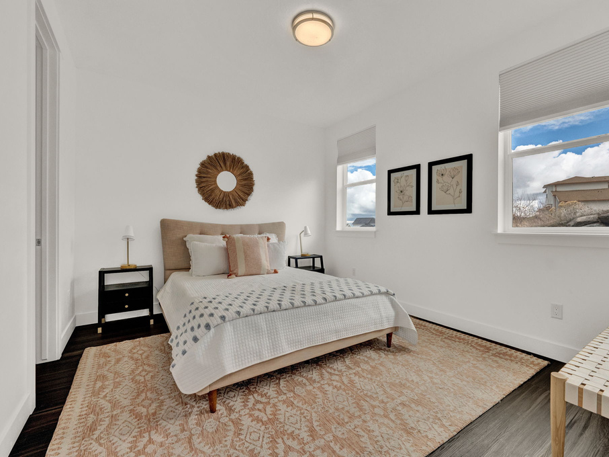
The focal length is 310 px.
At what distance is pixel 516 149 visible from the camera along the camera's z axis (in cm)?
265

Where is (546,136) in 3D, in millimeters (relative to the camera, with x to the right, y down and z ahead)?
(2010, -759, 2444)

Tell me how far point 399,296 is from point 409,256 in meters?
0.52

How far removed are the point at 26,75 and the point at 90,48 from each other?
147 cm

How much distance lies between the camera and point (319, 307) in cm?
221

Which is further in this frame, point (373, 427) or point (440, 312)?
point (440, 312)

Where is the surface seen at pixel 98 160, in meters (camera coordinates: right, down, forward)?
(-2.20, -0.73, 3.38)

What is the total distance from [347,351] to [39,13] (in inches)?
129

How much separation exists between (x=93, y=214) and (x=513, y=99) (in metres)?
4.24

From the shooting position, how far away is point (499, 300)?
268cm

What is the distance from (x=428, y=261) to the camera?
331cm

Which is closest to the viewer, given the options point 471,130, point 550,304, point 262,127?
point 550,304

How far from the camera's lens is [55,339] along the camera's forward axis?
8.02 feet

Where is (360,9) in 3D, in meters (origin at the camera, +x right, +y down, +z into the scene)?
(0.41, -1.61, 2.23)

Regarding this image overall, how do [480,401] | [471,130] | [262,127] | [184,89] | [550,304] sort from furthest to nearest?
[262,127]
[184,89]
[471,130]
[550,304]
[480,401]

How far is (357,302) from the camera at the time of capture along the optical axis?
7.81ft

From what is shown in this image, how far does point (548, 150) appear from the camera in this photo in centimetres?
241

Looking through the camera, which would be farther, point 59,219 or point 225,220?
point 225,220

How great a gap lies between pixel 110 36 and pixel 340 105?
255 cm

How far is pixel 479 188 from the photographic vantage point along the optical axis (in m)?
2.83

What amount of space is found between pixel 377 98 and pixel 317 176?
1.55 meters

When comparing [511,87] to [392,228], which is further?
[392,228]

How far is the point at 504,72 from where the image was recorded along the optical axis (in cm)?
262
